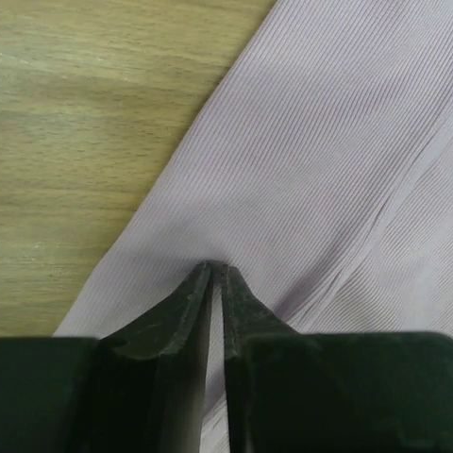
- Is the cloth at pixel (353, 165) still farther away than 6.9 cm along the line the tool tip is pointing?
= no
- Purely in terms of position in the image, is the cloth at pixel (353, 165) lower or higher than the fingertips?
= higher
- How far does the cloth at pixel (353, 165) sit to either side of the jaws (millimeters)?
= 57 right
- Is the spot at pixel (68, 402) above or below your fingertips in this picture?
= below
